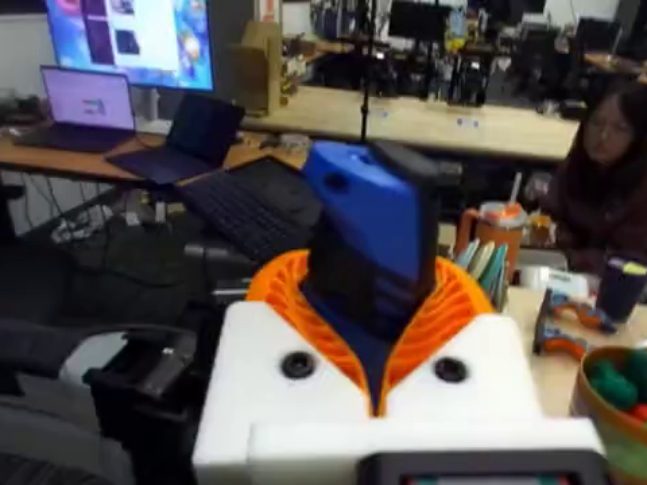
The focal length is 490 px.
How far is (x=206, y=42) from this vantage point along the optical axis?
2012mm

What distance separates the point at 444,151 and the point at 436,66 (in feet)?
6.819

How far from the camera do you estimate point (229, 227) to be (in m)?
1.086

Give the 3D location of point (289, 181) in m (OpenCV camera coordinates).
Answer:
(-0.089, -0.162, 1.313)

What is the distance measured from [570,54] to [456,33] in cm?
120.9

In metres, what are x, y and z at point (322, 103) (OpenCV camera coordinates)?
(-0.001, -0.897, 3.165)

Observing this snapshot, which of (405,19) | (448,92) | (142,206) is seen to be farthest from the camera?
(405,19)

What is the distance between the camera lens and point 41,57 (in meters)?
2.896

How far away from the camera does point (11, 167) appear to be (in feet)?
5.852

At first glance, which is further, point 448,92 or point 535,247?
point 448,92

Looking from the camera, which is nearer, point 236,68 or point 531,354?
point 531,354

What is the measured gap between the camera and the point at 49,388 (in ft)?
1.275

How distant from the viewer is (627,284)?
75.2 cm

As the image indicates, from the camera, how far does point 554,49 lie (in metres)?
4.484

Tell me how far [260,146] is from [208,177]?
785 mm

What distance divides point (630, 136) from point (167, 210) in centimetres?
249.6

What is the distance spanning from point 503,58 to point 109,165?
4.047 metres

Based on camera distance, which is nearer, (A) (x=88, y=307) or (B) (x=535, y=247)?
(B) (x=535, y=247)

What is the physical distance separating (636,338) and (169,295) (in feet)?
6.968

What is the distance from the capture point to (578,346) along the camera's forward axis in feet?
2.339

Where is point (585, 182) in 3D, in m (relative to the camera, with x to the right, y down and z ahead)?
(0.854, -0.196, 1.540)

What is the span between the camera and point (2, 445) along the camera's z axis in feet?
1.418

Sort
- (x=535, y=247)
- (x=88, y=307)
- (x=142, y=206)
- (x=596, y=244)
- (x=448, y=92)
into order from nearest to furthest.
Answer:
(x=535, y=247) → (x=596, y=244) → (x=88, y=307) → (x=142, y=206) → (x=448, y=92)
